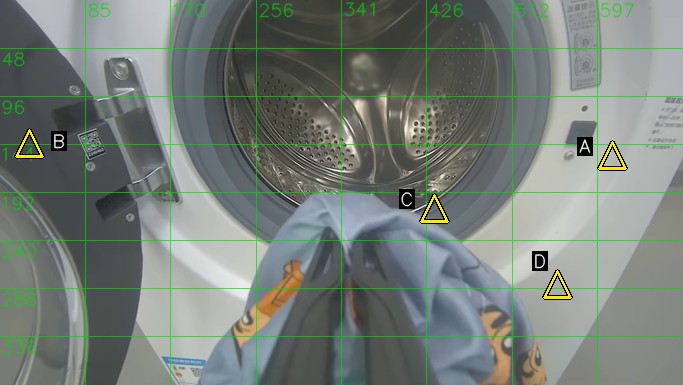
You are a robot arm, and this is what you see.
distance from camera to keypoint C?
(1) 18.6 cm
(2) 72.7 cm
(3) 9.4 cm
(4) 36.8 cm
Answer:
4
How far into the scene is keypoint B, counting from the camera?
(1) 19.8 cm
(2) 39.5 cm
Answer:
1
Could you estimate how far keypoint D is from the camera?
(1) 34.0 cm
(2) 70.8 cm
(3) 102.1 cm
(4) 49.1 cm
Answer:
1
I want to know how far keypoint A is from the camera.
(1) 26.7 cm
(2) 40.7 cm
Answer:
1
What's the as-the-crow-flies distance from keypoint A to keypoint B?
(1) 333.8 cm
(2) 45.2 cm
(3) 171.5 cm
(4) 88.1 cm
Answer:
2
